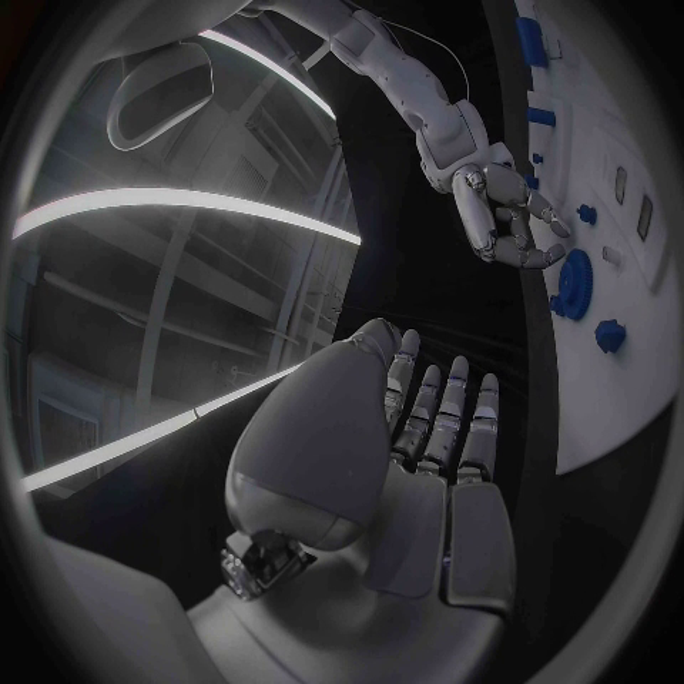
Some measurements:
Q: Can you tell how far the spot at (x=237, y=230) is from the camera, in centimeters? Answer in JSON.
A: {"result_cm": 182}
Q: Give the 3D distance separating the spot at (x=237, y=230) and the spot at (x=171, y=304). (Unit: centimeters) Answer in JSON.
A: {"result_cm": 94}
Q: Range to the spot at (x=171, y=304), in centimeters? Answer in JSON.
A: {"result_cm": 145}
